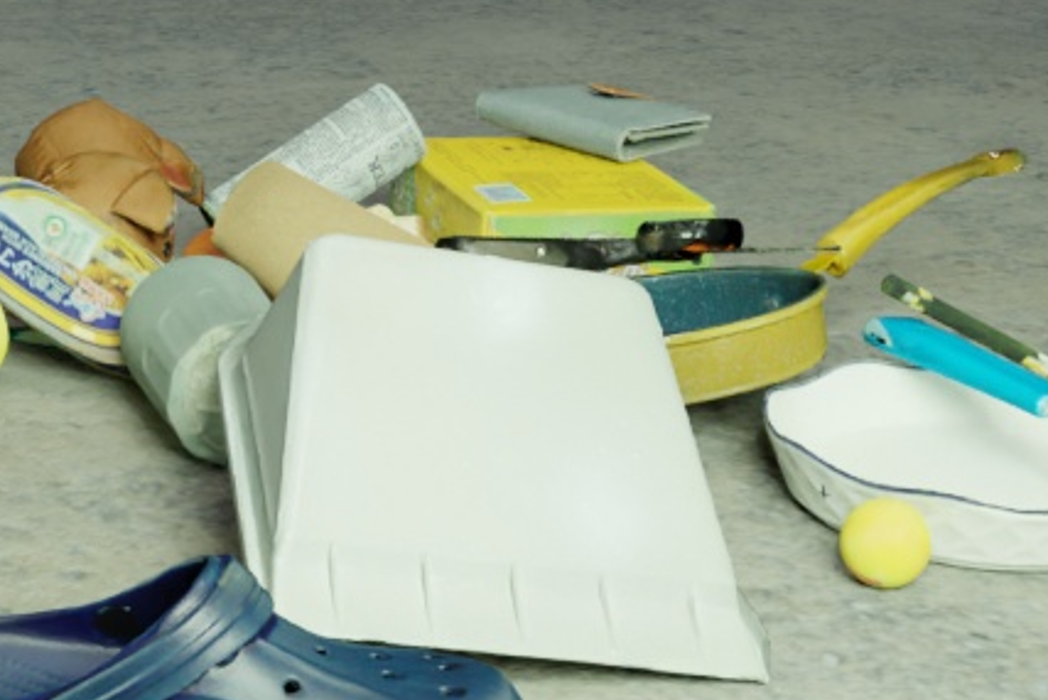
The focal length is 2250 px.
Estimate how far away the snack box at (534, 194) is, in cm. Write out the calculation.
Opposite edges: (397, 180), (697, 226)
Real span across the line of sight ≈ 19.9 cm
Span in pixels = sqrt((697 - 397)^2 + (226 - 180)^2) = 304 px
Distance from the camera = focal length * real span / span in pixels = 2250 * 19.9 / 304 = 147.3 cm
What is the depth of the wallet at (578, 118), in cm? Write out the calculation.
Opposite edges: (483, 91), (691, 143)
Real span across the line of sight ≈ 14.8 cm
Span in pixels = sqrt((691 - 483)^2 + (143 - 91)^2) = 214 px
Distance from the camera = focal length * real span / span in pixels = 2250 * 14.8 / 214 = 155.6 cm
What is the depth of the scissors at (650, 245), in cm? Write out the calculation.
Opposite edges: (440, 242), (817, 250)
Real span across the line of sight ≈ 18.4 cm
Span in pixels = sqrt((817 - 440)^2 + (250 - 242)^2) = 377 px
Distance from the camera = focal length * real span / span in pixels = 2250 * 18.4 / 377 = 109.8 cm
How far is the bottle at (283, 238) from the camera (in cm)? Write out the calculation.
Opposite edges: (188, 252), (427, 243)
Real span across the line of sight ≈ 13.9 cm
Span in pixels = sqrt((427 - 188)^2 + (252 - 243)^2) = 239 px
Distance from the camera = focal length * real span / span in pixels = 2250 * 13.9 / 239 = 130.9 cm
